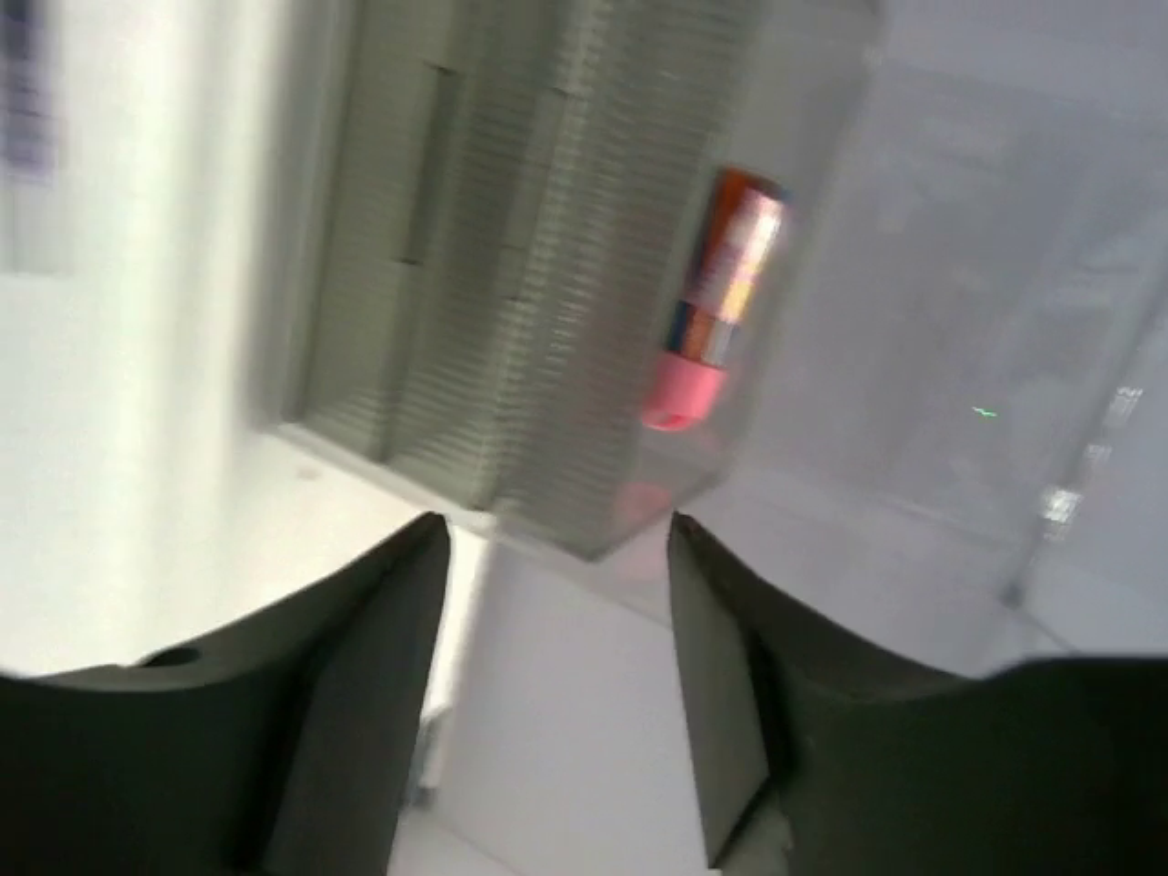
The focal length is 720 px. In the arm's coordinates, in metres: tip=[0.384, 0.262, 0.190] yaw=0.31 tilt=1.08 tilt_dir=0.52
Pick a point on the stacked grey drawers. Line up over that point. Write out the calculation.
Stacked grey drawers: at (455, 272)
Going straight down, the gripper lands at: (50, 318)
Gap right in the picture: about 0.096 m
Gap up in the picture: about -0.008 m, after correcting for the viewing angle (in raw pixels, the point is above the landing spot)
Picture right, in the arm's axes = (cos(yaw), sin(yaw)) = (cos(0.31), sin(0.31)) = (0.952, 0.305)
Picture up, in the arm's axes = (-sin(yaw), cos(yaw)) = (-0.305, 0.952)
Move = gap right * picture right + gap up * picture up = 0.096 * (0.952, 0.305) + (-0.008) * (-0.305, 0.952) = (0.094, 0.022) m
New position = tip + move = (0.384, 0.262) + (0.094, 0.022) = (0.478, 0.284) m
Length of the move = sqrt(0.094^2 + 0.022^2) = 0.097 m
Lined up before the move (within 0.02 m)? 0.097 >= 0.02, so no
